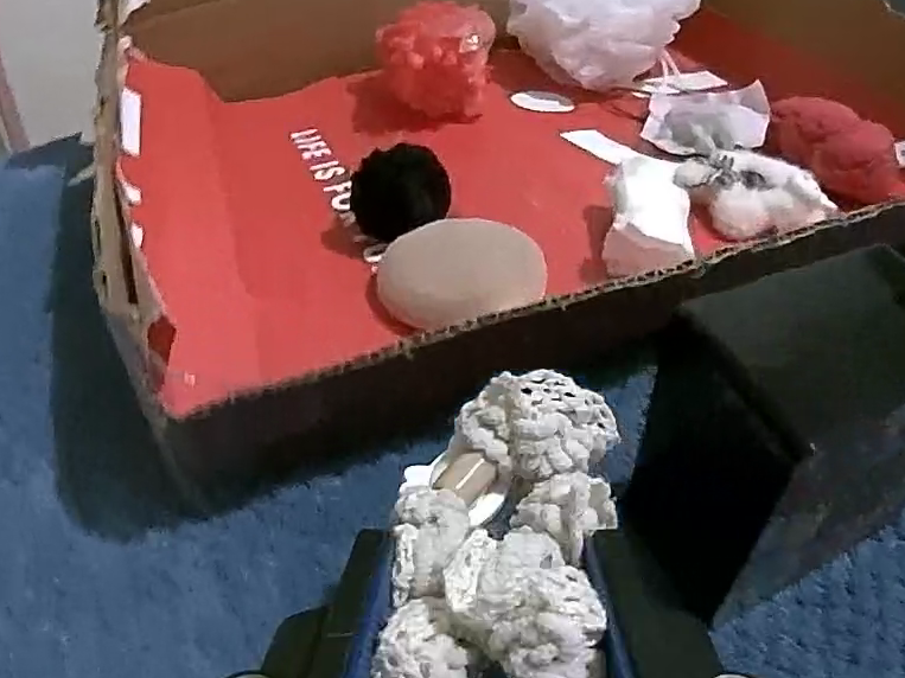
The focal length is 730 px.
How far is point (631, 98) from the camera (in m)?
0.362
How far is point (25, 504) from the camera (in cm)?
17.4
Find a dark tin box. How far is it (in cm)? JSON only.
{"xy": [813, 381], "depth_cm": 12.0}
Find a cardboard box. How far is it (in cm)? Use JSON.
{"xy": [375, 381], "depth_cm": 16.6}
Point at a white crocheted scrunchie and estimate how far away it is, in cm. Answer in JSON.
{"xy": [494, 629], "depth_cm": 9.7}
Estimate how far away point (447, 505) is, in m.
0.120
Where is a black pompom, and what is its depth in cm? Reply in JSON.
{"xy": [402, 185], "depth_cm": 23.9}
